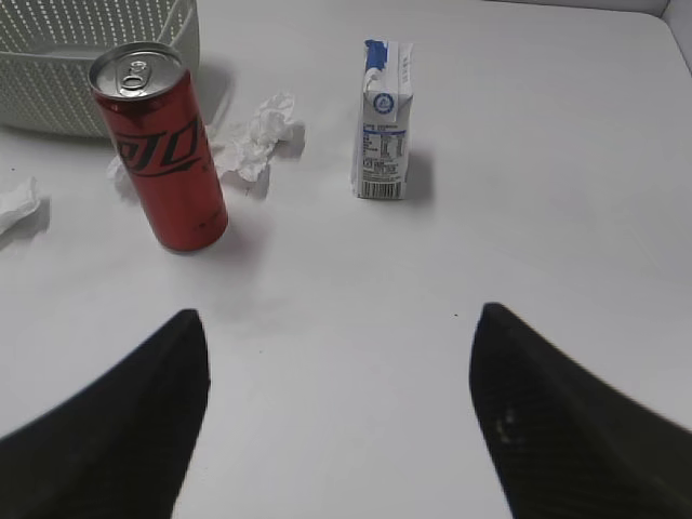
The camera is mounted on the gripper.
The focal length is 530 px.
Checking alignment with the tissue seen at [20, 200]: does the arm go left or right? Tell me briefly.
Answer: Compared with the jaws, the tissue seen at [20, 200] is off to the left.
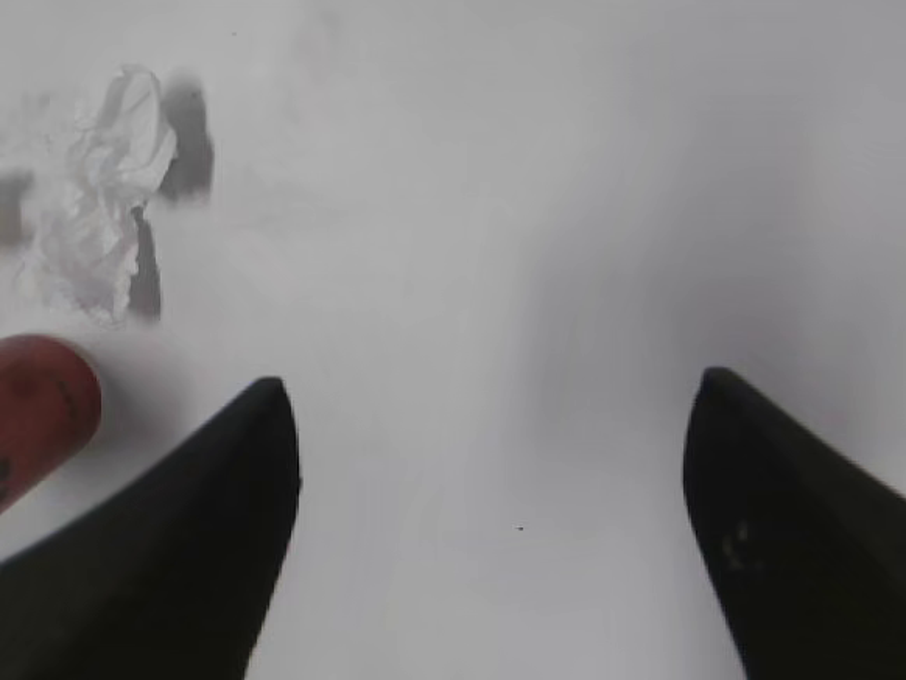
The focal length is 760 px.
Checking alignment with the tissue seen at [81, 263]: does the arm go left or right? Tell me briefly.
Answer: Compared with the jaws, the tissue seen at [81, 263] is off to the left.
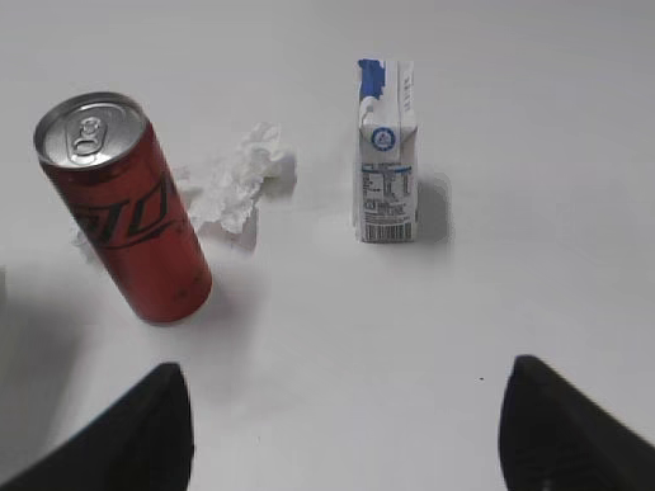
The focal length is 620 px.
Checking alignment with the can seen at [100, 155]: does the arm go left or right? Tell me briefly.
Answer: Compared with the jaws, the can seen at [100, 155] is off to the left.
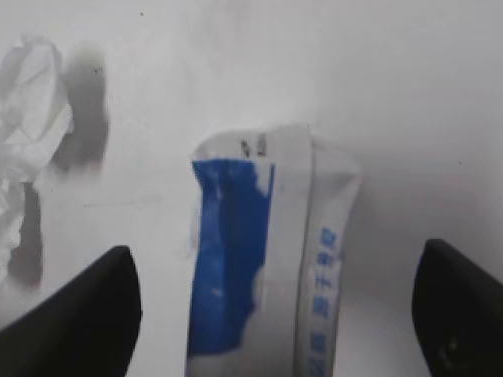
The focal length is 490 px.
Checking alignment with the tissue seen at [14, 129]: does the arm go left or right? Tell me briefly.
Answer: Compared with the jaws, the tissue seen at [14, 129] is off to the left.
